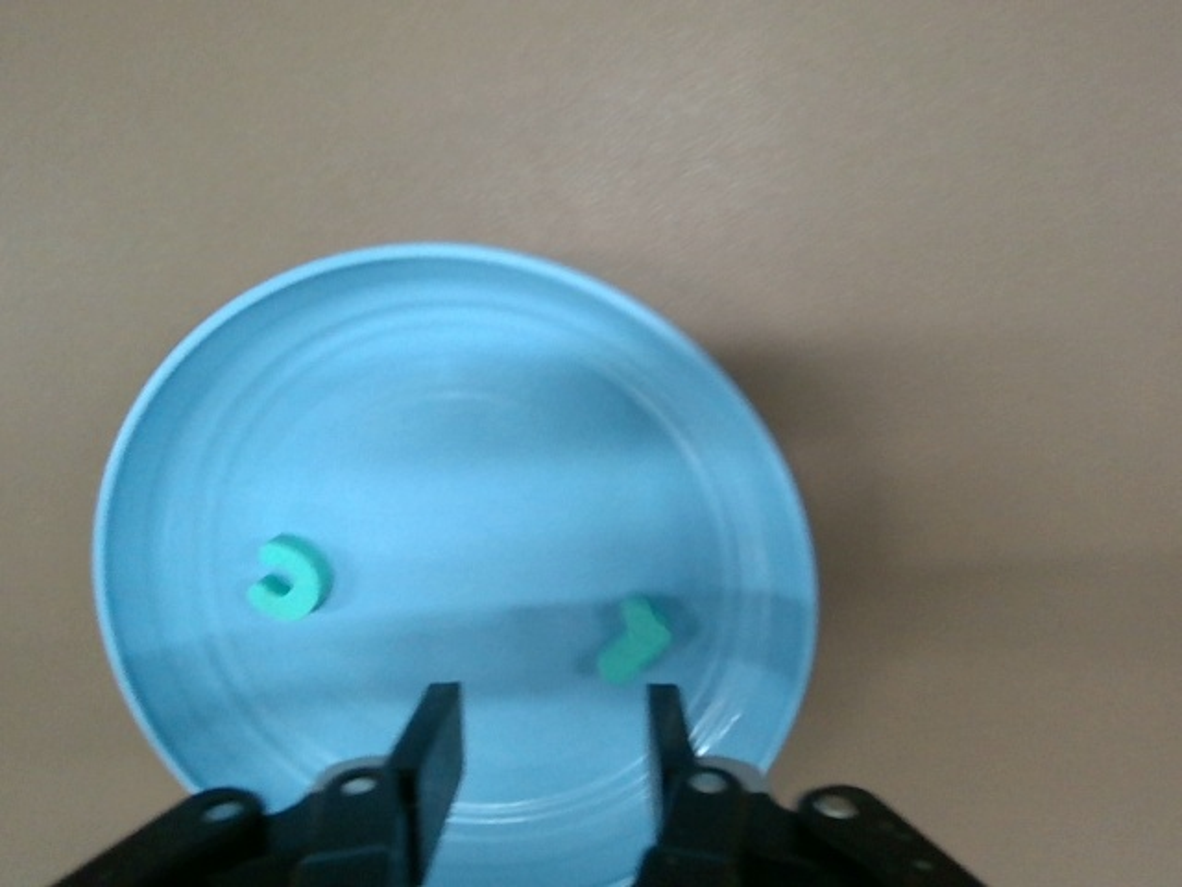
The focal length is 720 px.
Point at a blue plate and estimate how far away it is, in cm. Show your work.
Position in the image: (506, 453)
Endpoints: (124, 427), (800, 695)
Size in pixels = √((800 − 124)² + (695 − 427)²) = 727 px
Physical size ≈ 19.3 cm
Distance = focal length × physical size ÷ size in pixels = 720 × 19.3 ÷ 727 = 19.1 cm
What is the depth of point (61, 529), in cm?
22.0
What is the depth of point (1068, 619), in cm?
21.3
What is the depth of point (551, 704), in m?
0.220
